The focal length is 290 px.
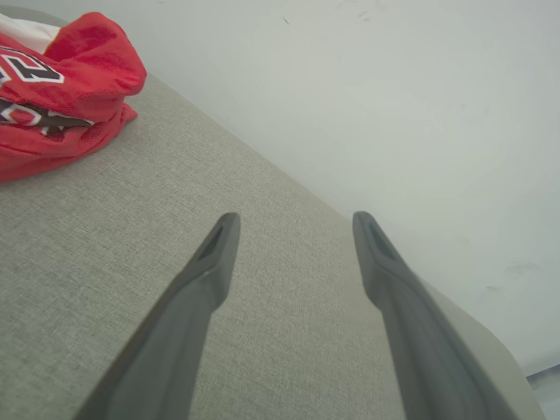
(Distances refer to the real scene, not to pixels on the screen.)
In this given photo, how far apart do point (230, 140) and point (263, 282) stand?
23.4 cm

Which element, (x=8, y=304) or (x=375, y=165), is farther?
(x=375, y=165)

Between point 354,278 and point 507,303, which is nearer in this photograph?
point 354,278

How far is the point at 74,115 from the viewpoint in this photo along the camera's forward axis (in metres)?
0.217

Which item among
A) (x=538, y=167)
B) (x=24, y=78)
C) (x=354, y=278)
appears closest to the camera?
(x=24, y=78)

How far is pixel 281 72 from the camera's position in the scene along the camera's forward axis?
0.558 m

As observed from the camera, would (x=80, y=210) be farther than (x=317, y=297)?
No

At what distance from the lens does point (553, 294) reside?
2.449 feet

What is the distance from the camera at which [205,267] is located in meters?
0.081

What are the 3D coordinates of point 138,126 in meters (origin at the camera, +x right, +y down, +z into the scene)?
(-0.152, -0.091, 0.315)

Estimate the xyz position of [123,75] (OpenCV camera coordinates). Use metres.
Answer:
(-0.125, -0.108, 0.233)

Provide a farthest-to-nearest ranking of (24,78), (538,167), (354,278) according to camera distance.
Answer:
(538,167), (354,278), (24,78)

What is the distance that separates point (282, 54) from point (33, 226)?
0.495 meters

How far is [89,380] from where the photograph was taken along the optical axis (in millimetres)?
164

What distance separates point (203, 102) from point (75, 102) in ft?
1.458

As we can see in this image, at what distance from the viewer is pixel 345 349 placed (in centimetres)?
27.9

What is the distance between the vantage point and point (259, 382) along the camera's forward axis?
8.40 inches

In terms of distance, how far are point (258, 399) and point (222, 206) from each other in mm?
178

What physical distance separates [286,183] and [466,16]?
43.8 cm

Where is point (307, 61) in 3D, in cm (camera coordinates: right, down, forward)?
(5.3, -28.9, 53.8)

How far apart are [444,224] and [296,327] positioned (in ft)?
1.910

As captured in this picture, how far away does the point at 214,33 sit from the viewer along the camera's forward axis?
0.545 metres

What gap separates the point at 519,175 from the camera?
22.87 inches
